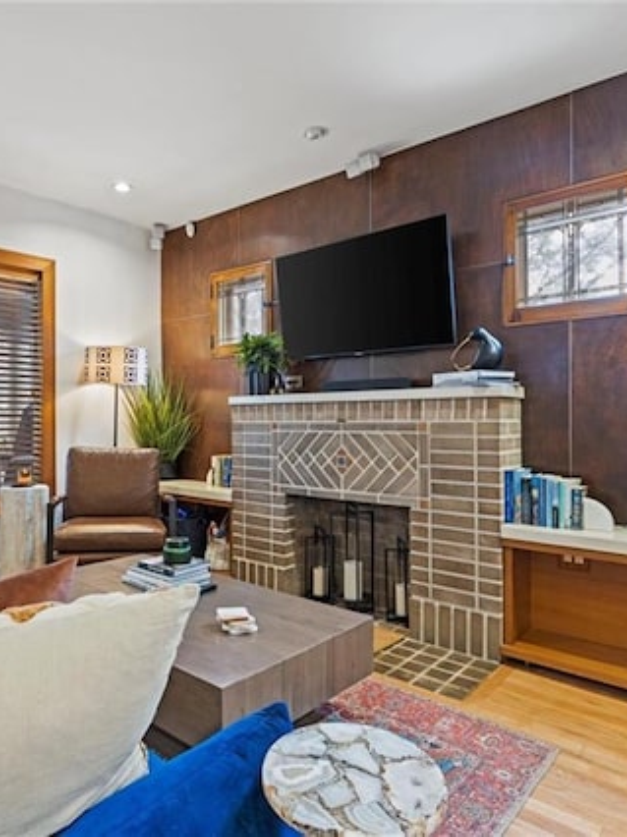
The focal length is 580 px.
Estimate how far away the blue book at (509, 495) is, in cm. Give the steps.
Endpoints: (509, 468), (509, 523)
True size ≈ 25.8 cm
Size in the image = 523 - 468 = 55 px
Depth = focal length * true size / size in the image = 580 * 25.8 / 55 = 272.1 cm
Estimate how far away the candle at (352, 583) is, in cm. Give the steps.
Endpoints: (352, 559), (352, 602)
True size ≈ 26.1 cm
Size in the image = 602 - 559 = 43 px
Depth = focal length * true size / size in the image = 580 * 26.1 / 43 = 352.0 cm
